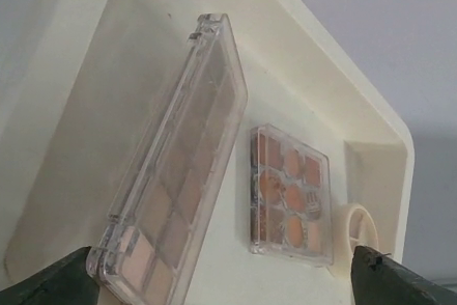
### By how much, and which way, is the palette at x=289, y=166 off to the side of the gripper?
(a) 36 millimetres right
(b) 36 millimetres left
a

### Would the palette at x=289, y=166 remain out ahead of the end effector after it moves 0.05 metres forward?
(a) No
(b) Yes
b

